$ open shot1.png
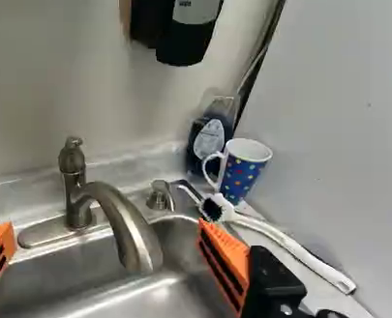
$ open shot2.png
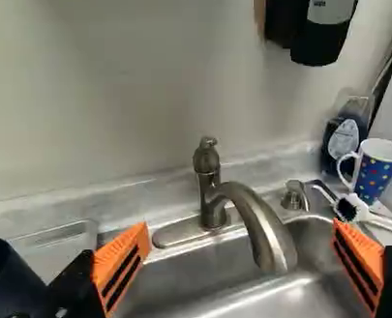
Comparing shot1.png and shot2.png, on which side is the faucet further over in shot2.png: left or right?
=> Right
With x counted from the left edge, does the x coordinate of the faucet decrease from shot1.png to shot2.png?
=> No
